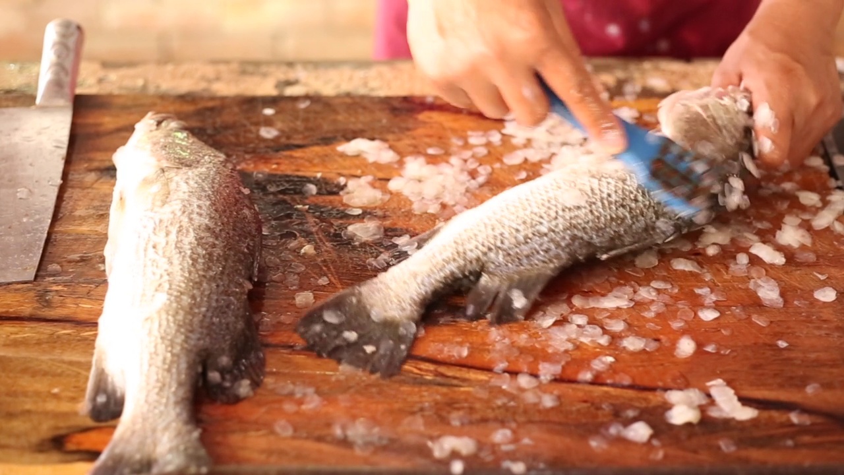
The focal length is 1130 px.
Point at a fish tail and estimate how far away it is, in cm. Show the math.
Position in the image: (359, 333)
Edges: (301, 319), (411, 343)
Size in the image = √((411 − 301)² + (343 − 319)²) = 113 px
Real size ≈ 8.0 cm
Distance = focal length × real size / size in the image = 1130 × 8.0 / 113 = 80.0 cm
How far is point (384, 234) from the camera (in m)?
0.903
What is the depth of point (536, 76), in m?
0.802
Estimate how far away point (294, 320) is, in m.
0.829
